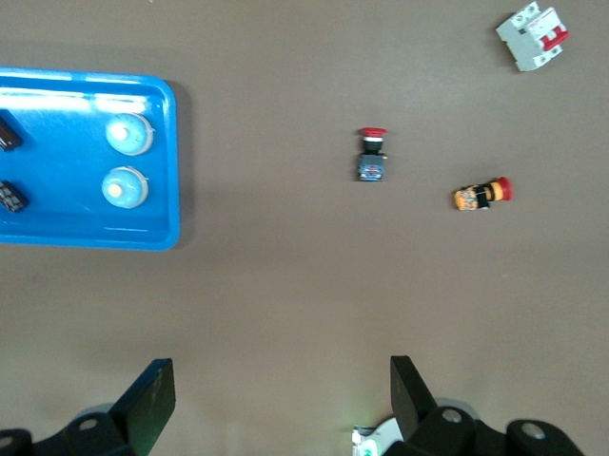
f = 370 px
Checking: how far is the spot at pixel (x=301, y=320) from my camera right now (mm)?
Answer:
650 mm.
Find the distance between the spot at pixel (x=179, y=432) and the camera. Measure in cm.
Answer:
71.6 cm.
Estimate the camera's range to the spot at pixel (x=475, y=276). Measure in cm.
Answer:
62.5 cm.
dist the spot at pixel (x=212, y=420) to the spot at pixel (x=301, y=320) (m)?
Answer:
0.277 m.
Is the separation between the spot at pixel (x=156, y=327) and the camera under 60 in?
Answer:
Yes.
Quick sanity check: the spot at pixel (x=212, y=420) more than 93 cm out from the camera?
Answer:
No.
